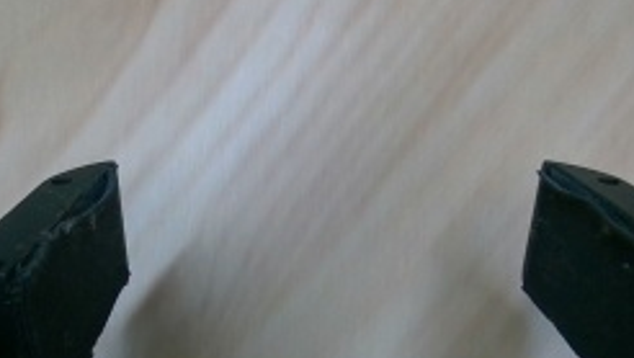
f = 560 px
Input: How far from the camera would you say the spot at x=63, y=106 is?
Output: around 4.9 inches
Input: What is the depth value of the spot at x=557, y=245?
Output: around 3.5 inches
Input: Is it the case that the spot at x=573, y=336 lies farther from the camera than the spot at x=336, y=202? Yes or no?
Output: no
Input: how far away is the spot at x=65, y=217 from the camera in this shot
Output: around 2.9 inches
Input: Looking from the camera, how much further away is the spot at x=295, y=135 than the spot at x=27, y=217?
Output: around 2.0 inches
